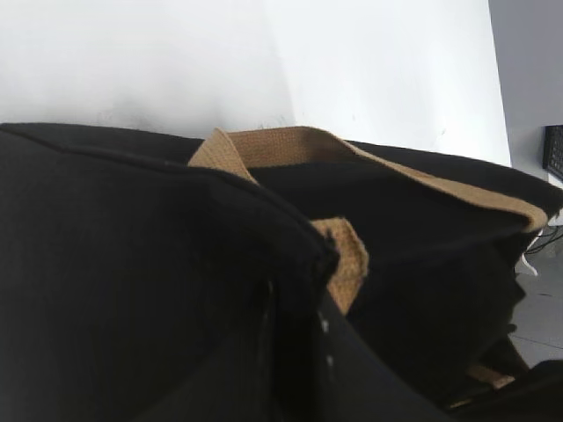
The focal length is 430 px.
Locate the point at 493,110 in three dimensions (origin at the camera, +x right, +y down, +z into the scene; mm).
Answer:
(264, -111, 546)

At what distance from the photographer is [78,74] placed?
0.800 ft

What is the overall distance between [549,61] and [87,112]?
868 mm

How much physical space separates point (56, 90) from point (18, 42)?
1.14 inches

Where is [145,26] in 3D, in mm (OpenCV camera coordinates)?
(-84, -105, 266)

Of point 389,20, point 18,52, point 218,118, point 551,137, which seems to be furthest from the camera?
point 551,137

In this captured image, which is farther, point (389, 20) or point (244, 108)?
point (389, 20)

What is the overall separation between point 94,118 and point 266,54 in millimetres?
134

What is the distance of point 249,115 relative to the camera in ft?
1.032

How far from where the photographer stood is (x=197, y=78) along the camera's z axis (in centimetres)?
28.8

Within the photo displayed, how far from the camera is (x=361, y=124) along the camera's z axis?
38.8 centimetres

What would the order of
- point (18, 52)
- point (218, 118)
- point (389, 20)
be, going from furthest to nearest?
point (389, 20), point (218, 118), point (18, 52)

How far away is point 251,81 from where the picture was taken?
31.4 centimetres

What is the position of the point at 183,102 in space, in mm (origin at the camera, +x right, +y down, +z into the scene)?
(-65, -63, 283)

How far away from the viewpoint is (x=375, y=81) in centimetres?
39.6

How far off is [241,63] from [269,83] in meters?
0.027

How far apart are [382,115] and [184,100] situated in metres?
0.199

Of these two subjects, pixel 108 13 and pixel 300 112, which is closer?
pixel 108 13

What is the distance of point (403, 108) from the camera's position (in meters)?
0.423

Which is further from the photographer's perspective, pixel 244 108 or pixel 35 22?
pixel 244 108

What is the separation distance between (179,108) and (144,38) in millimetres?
46

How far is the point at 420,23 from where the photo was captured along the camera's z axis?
43.4 centimetres

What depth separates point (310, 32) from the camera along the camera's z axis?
0.346 metres
